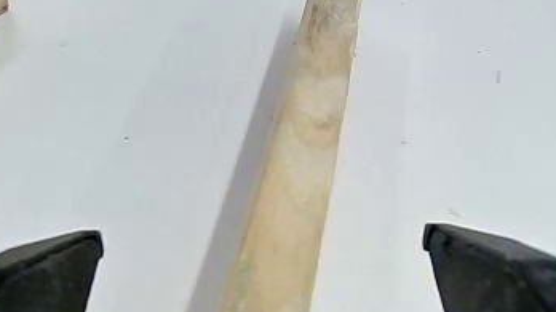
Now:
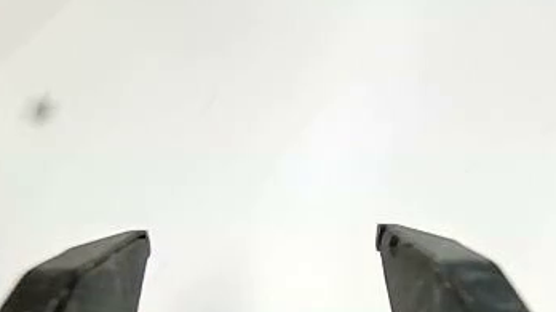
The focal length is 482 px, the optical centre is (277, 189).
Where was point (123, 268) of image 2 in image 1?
on the gripper
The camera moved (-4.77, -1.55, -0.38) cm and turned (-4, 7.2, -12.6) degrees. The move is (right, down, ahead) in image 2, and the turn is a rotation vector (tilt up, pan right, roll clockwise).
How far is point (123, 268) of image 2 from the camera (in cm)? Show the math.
Same point in image 1: it moves with the camera, so can't triangulate
Depth: about 9.0 cm
